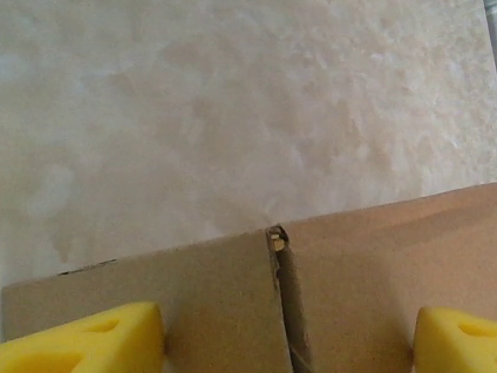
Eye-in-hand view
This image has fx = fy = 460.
(1) Do you know how far the fingertips are from the cardboard box at (352, 276)? (Unit: cm) Round it. Format: JSON
Solution: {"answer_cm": 2}
